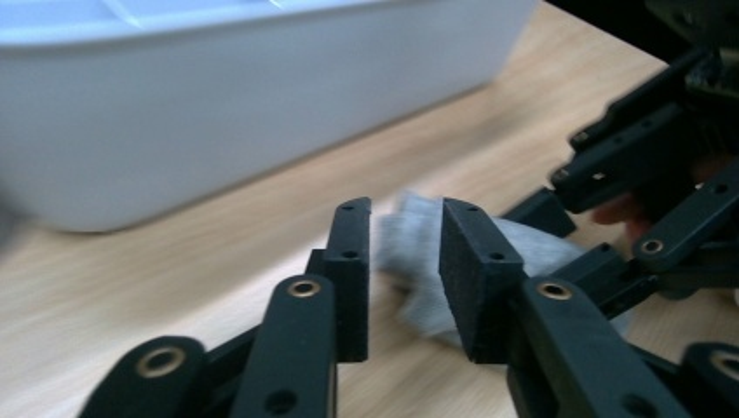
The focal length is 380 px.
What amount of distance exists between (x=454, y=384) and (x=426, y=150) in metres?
0.128

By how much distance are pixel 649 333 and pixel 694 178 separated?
0.069 meters

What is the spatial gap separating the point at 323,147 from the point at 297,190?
2.9cm

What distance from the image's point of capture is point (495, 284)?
0.072 meters

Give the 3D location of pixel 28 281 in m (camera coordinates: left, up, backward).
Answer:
(0.116, -0.024, -0.128)

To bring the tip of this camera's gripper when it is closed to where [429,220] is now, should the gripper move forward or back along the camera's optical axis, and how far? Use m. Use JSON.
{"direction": "forward", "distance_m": 0.029}

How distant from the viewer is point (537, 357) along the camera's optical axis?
2.38 inches

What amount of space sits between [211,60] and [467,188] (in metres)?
0.137

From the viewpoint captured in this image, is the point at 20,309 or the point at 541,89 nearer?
the point at 20,309

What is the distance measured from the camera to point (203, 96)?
126 mm

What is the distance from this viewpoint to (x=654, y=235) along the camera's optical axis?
113 millimetres

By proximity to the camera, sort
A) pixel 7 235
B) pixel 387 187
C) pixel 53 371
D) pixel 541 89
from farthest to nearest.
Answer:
1. pixel 541 89
2. pixel 387 187
3. pixel 7 235
4. pixel 53 371

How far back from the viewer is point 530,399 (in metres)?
0.063

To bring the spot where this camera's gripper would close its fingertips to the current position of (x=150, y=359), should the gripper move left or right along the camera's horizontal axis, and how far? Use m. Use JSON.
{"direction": "left", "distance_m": 0.042}

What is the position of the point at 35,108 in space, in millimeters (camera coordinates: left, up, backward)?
(89, 27, -99)

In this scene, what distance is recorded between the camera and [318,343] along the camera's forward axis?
0.055m

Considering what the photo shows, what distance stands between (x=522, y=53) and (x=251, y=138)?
0.918 feet

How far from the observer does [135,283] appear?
13.5 centimetres

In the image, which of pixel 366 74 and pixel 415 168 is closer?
pixel 366 74

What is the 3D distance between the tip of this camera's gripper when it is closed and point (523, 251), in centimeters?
4.3

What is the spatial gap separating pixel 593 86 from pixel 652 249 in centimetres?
26.0

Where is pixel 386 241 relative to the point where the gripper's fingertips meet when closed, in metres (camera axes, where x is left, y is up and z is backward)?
(0.003, -0.005, -0.029)

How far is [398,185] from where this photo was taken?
0.637 ft

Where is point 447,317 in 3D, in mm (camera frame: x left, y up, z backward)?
(-28, -39, -135)

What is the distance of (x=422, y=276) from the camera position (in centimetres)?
13.3

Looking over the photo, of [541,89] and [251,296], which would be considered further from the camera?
[541,89]

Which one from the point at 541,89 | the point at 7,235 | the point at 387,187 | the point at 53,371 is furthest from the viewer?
the point at 541,89
